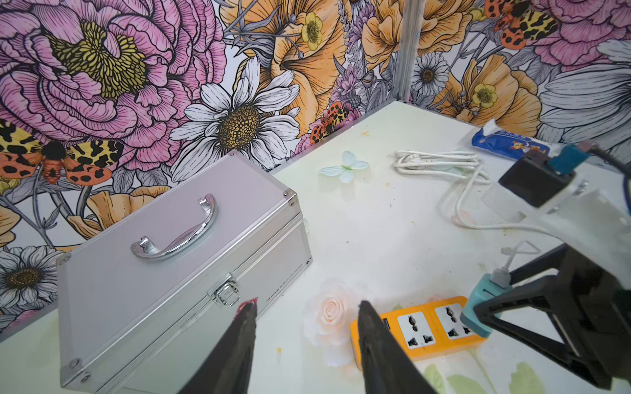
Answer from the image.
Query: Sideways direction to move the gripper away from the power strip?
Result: left
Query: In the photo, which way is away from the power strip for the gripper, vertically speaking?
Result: up
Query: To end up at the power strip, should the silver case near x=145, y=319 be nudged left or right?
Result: right
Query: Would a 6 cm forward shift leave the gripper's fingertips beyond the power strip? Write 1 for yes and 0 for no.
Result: 0
